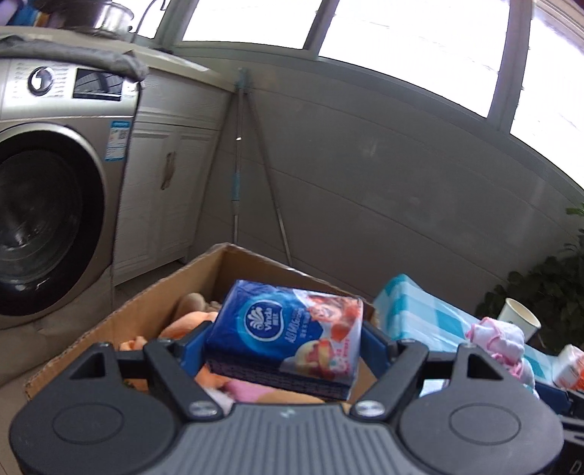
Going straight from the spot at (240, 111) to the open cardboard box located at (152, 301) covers 39.0 inches.
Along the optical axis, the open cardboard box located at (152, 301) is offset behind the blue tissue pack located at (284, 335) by 4.2 inches.
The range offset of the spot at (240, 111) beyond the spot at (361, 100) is 5.9 inches.
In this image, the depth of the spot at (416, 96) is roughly 32.1 inches.
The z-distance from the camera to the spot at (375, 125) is 35.0 inches.
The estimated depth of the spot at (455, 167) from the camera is 32.2 inches.
